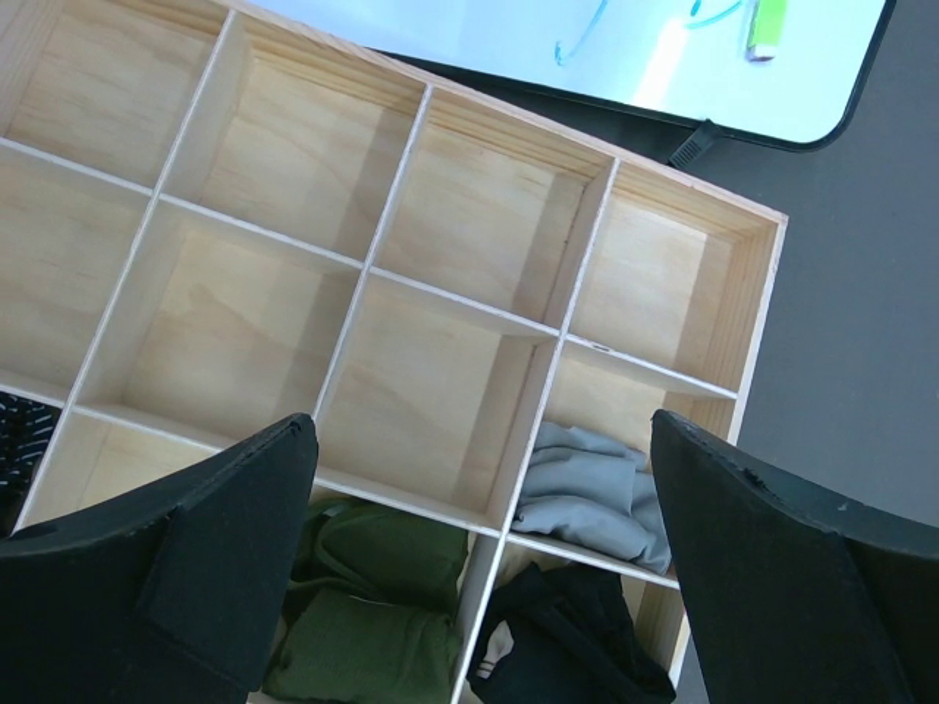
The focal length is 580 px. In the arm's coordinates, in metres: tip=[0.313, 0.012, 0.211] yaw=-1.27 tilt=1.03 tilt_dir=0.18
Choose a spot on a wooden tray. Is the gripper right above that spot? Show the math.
Wooden tray: pixel (756, 294)
Where the gripper would land: (424, 432)
Gap right in the image ≈ 0.190 m
Gap up in the image ≈ 0.079 m
Image right, in the arm's axes = (cos(yaw), sin(yaw)) = (cos(-1.27), sin(-1.27)) = (0.296, -0.955)
Image up, in the arm's axes = (-sin(yaw), cos(yaw)) = (0.955, 0.296)
Move = gap right · image right + gap up · image up = 0.190 · (0.296, -0.955) + 0.079 · (0.955, 0.296) = (0.132, -0.158) m
Goal = tip + move = (0.313, 0.012) + (0.132, -0.158) = (0.445, -0.146) m
Length of the move = √(0.132² + (-0.158)²) = 0.206 m
Lined up (within 0.02 m)? 0.206 ≥ 0.02, so no
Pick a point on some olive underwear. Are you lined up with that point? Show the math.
Olive underwear: pixel (374, 588)
Where the gripper would land: (424, 432)
Gap right in the image ≈ -0.027 m
Gap up in the image ≈ -0.084 m
Image right, in the arm's axes = (cos(yaw), sin(yaw)) = (cos(-1.27), sin(-1.27)) = (0.296, -0.955)
Image up, in the arm's axes = (-sin(yaw), cos(yaw)) = (0.955, 0.296)
Move = gap right · image right + gap up · image up = -0.027 · (0.296, -0.955) + (-0.084) · (0.955, 0.296) = (-0.088, 0.001) m
Goal = tip + move = (0.313, 0.012) + (-0.088, 0.001) = (0.225, 0.013) m
Length of the move = √((-0.088)² + 0.001²) = 0.088 m
Lined up (within 0.02 m)? 0.088 ≥ 0.02, so no
